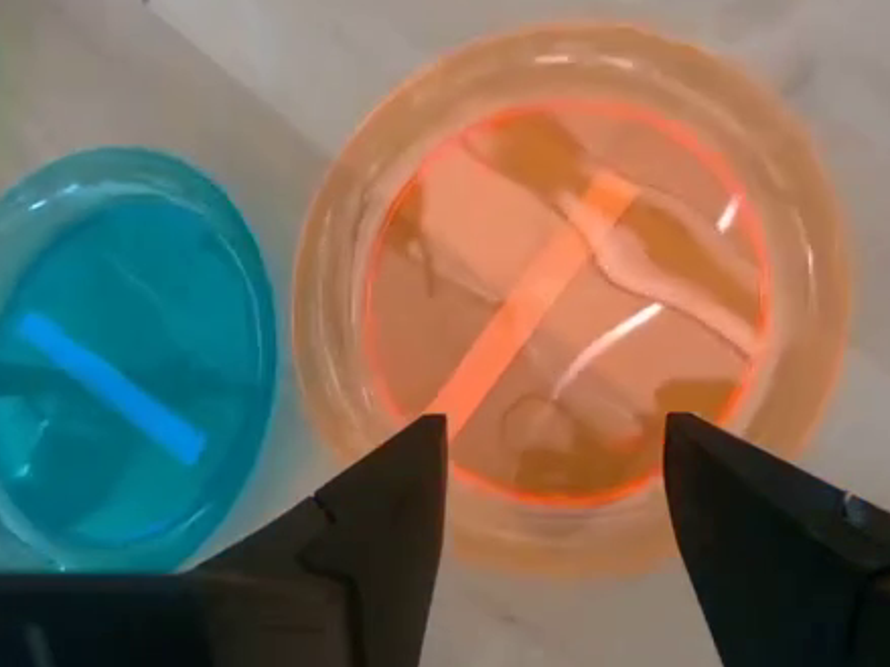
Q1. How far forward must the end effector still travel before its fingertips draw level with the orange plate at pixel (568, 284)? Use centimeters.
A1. 9.0 cm.

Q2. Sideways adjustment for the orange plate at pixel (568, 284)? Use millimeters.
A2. Right 13 mm.

